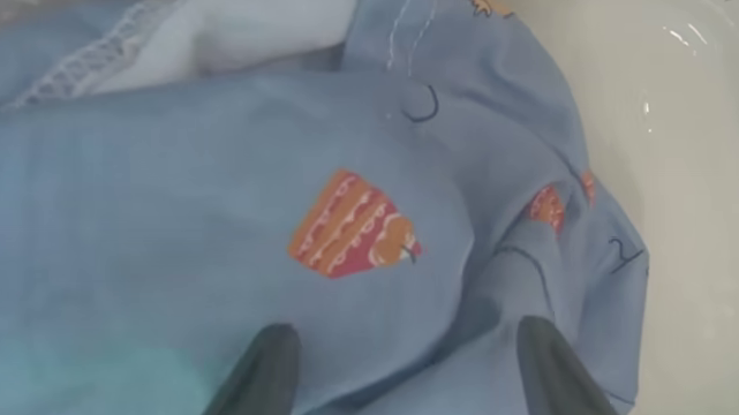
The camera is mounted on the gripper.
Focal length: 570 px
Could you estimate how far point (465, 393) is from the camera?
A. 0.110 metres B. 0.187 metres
A. 0.110 metres
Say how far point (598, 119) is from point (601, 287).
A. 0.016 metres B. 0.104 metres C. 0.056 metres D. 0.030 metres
C. 0.056 metres
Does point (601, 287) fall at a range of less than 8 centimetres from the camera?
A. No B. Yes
A. No
